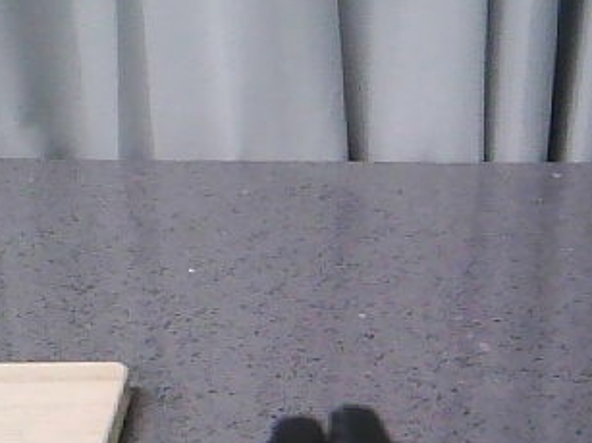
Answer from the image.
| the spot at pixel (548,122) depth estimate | 74.8 cm |
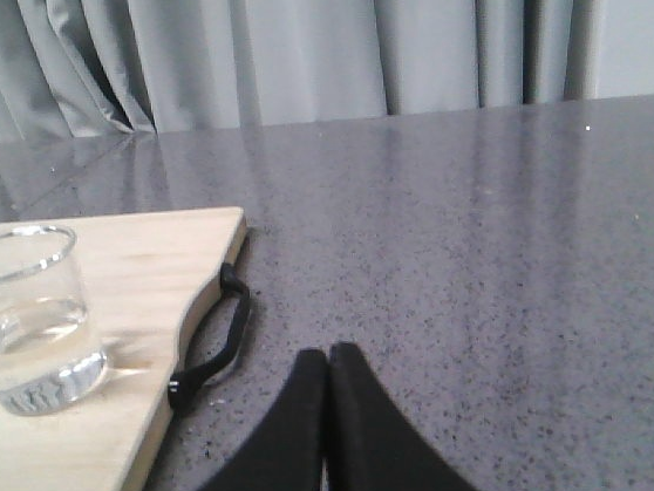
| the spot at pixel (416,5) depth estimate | 64.7 cm |
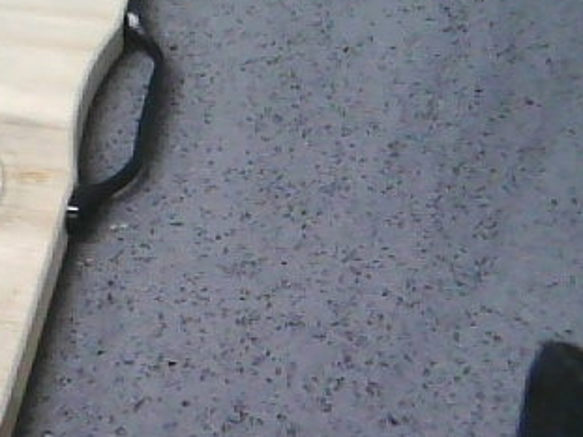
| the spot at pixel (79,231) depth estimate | 32.1 cm |
